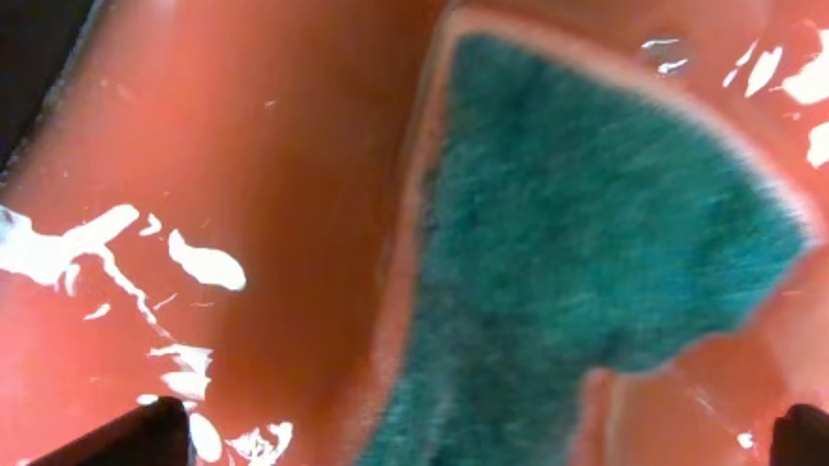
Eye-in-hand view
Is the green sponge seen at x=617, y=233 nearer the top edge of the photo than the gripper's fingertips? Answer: yes
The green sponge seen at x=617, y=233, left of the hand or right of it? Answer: right
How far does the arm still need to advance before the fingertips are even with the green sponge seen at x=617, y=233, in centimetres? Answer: 0.7
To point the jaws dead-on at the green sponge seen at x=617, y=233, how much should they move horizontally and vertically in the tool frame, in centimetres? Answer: right 2.0; up 3.1
